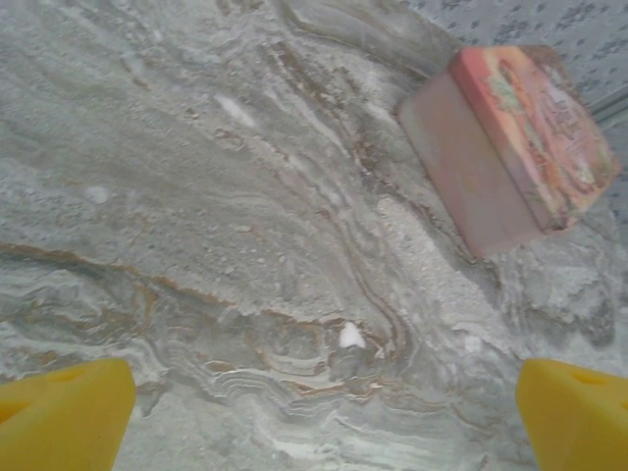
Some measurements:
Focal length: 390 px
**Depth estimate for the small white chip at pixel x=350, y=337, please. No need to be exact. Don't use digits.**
two hundred sixty-six millimetres

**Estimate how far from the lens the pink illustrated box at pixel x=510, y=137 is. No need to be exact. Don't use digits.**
three hundred fifteen millimetres

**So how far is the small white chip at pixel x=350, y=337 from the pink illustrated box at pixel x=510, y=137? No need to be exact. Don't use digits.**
two hundred nine millimetres

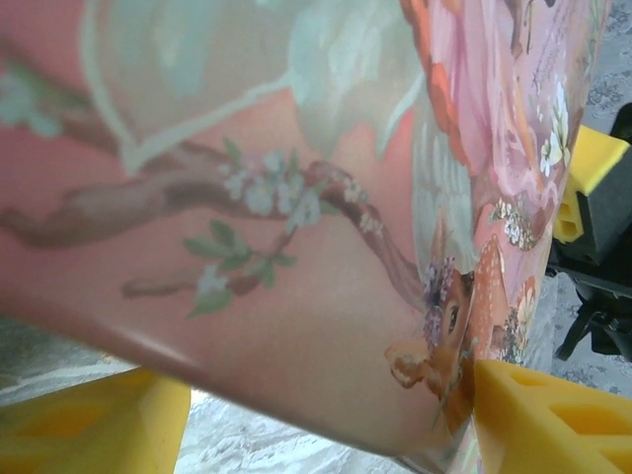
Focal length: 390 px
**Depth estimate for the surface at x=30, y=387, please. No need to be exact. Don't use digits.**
ninety-seven millimetres

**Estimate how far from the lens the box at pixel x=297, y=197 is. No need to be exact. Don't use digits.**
forty-nine millimetres

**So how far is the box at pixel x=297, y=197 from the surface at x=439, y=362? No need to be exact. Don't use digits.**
forty-nine millimetres

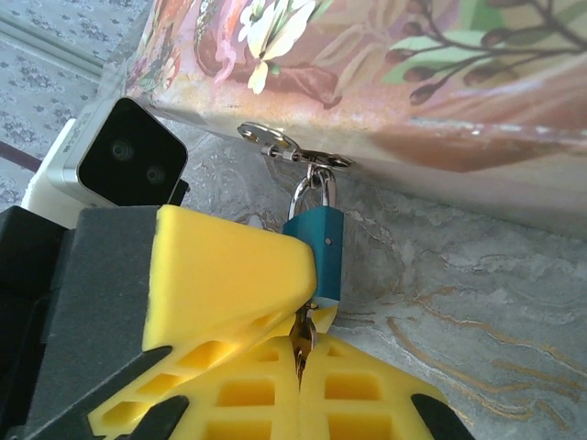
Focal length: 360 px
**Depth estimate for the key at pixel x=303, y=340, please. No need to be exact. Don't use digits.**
eighty-nine millimetres

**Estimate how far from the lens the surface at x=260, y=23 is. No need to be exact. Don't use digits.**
ninety-three millimetres

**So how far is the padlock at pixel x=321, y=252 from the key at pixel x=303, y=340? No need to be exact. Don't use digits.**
twenty-two millimetres

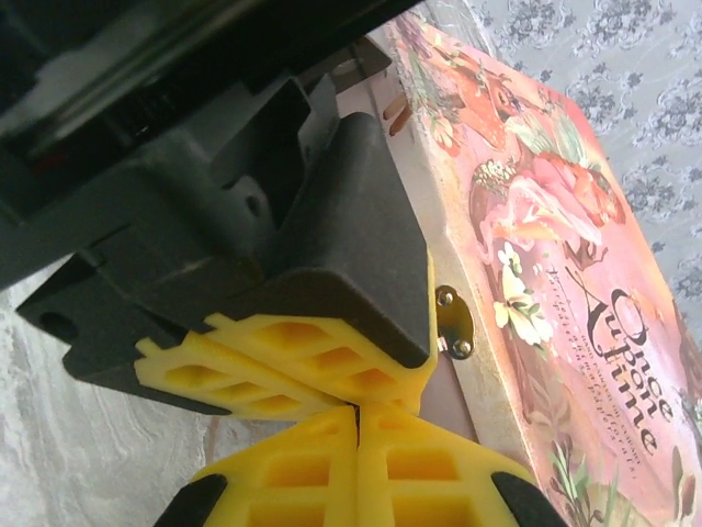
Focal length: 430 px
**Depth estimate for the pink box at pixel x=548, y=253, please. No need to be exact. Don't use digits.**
one hundred sixty-three millimetres

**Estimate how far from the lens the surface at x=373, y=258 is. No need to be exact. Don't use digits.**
sixty-one millimetres

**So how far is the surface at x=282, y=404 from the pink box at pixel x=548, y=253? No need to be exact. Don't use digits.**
one hundred twenty millimetres

